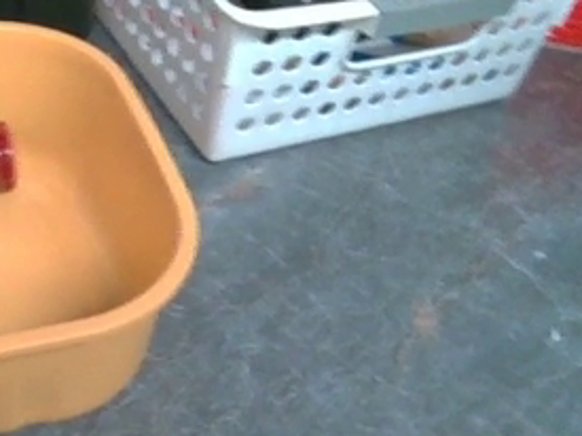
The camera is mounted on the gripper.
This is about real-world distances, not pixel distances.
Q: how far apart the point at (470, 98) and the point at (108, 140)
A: 22.5 centimeters
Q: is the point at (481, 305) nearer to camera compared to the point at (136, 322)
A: no
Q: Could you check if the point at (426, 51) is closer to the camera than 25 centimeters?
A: no
